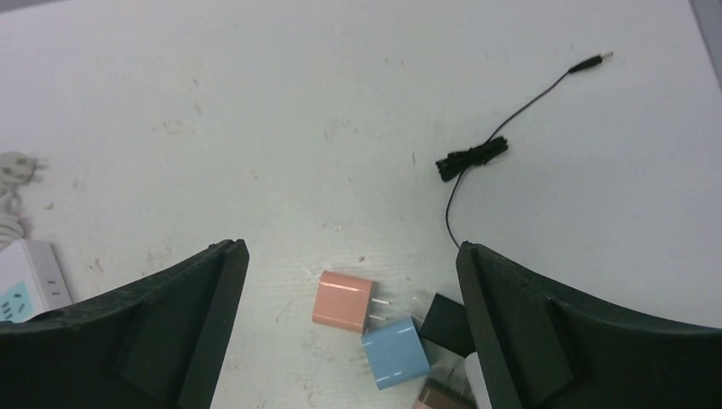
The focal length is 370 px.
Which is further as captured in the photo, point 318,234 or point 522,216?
point 318,234

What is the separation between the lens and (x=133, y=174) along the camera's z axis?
1.275 ft

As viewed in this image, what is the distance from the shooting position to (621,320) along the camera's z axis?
0.071 meters

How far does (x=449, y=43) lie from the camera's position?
1.186 feet

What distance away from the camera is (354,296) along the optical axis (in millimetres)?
289

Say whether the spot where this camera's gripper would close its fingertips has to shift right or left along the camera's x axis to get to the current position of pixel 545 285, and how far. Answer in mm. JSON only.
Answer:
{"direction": "right", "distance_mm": 52}

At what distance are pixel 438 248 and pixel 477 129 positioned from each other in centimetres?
11.4

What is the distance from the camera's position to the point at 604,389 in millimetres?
64

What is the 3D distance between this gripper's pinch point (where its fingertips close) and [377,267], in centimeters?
17.5

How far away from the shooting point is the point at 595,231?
11.62 inches

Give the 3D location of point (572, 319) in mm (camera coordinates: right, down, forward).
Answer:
(43, 23, 73)

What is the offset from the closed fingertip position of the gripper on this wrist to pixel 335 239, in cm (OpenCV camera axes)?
(-1.7, 1.4, 18.2)

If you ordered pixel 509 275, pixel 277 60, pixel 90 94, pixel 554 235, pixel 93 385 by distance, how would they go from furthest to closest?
pixel 90 94 > pixel 277 60 > pixel 554 235 > pixel 509 275 > pixel 93 385

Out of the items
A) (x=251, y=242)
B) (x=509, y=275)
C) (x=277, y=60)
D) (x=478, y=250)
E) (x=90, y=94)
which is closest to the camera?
(x=509, y=275)

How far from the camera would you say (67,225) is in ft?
1.269

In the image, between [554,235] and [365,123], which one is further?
[365,123]

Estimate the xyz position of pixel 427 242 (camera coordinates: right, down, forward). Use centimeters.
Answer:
(6.0, 3.3, 31.7)

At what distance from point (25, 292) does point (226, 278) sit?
0.341m

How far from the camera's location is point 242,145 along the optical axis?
374 millimetres

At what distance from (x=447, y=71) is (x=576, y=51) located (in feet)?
0.386

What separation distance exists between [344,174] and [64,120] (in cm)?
34.5

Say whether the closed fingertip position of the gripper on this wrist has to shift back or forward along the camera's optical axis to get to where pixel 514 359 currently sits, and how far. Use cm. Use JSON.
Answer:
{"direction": "back", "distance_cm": 5.1}

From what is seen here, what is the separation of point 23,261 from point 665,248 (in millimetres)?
568

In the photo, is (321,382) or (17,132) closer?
(321,382)

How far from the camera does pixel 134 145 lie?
15.65 inches

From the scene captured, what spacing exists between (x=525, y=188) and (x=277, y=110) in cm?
24.8

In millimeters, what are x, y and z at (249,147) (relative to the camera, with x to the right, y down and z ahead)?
(-109, -56, 371)
